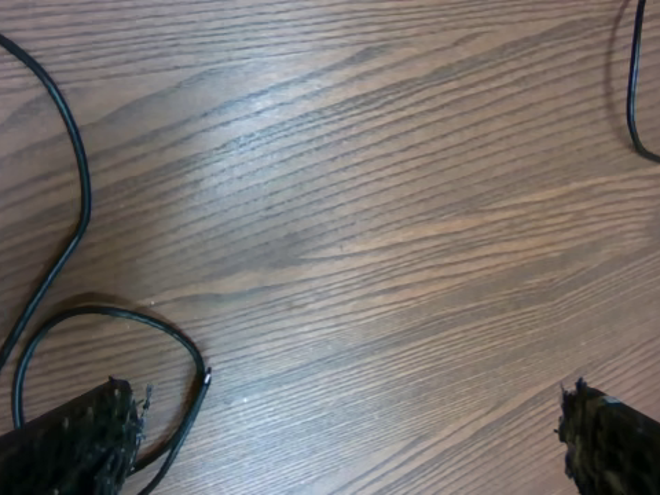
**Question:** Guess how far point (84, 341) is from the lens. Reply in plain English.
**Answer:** It's roughly 26.3 cm from the lens.

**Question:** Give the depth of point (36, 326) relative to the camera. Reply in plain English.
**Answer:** Approximately 25.5 cm.

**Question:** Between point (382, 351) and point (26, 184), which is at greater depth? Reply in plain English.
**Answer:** Point (382, 351) lies farther out.

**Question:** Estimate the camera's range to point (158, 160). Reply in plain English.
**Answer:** 25.8 cm from the camera.

